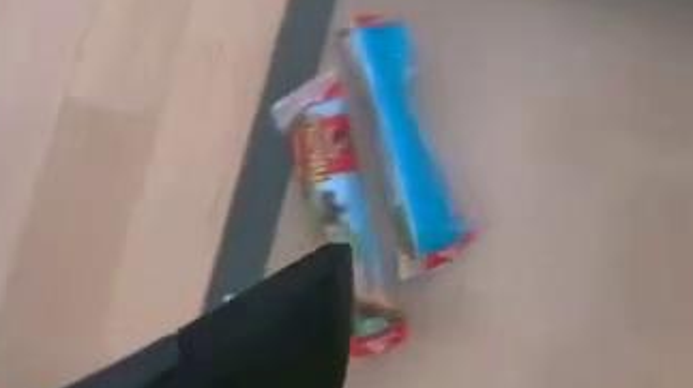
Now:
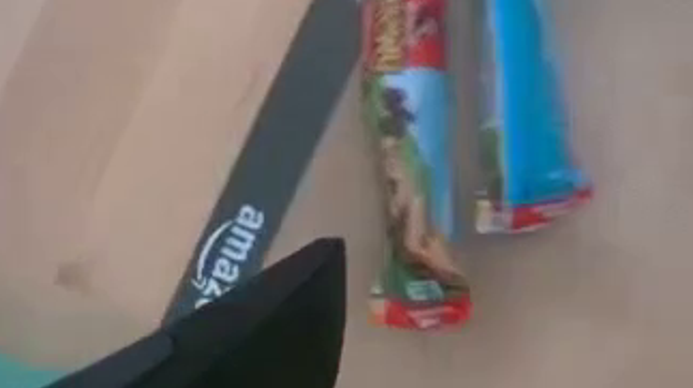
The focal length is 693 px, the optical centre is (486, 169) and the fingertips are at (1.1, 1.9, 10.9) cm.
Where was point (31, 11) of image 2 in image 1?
[30, 181]
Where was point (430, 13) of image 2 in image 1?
[342, 134]
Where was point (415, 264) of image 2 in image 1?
[364, 308]
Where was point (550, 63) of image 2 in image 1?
[429, 151]
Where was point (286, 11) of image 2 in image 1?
[232, 148]
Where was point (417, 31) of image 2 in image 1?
[335, 147]
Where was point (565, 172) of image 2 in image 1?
[454, 225]
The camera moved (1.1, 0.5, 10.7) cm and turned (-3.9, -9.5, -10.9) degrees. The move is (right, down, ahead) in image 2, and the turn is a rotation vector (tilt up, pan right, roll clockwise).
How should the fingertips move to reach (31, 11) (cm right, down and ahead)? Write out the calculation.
Same point in image 1: (30, 181)
Lens distortion: small
With the camera's turn undone = (30, 181) rotated by (3.9, 9.5, 10.9) degrees = (187, 66)
Parallax in x = 187 - 31 = 156 px
Pixels from centre = 187 - 486 = -299 px
Depth = (focal length · move right - pixels from centre · move ahead) / parallax = (693 · 1.1 - (-299) · 10.7) / 156 = (762.3 - (-3199.3)) / 156 = 3961.6 / 156 = 25.4 cm
Right of the camera ≈ -16.9 cm
Down from the camera ≈ -5.8 cm
Offset = (right, down, depth) - fingertips = (-16.9, -5.8, 25.4) - (1.1, 1.9, 10.9) = (-18.0, -7.7, 14.5) cm
Between the fingers? no
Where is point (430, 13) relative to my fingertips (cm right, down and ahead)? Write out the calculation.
Same point in image 1: (342, 134)
Lens distortion: small
With the camera's turn undone = (342, 134) rotated by (3.9, 9.5, 10.9) degrees = (471, 72)
Parallax in y = 72 - 13 = 59 px
Pixels from centre = 72 - 169 = -97 px
Depth = (focal length · move down - pixels from centre · move ahead) / parallax = (693 · 0.5 - (-97) · 10.7) / 59 = (346.5 - (-1037.9)) / 59 = 1384.4 / 59 = 23.5 cm
Right of the camera = (x - centre x) · depth / focal length = (430 - 486) · 23.5 / 693 = -1.9 cm
Down from the camera = (y - centre y) · depth / focal length = (13 - 169) · 23.5 / 693 = -5.3 cm
Offset = (right, down, depth) - fingertips = (-1.9, -5.3, 23.5) - (1.1, 1.9, 10.9) = (-3.0, -7.2, 12.6) cm
Between the fingers? no
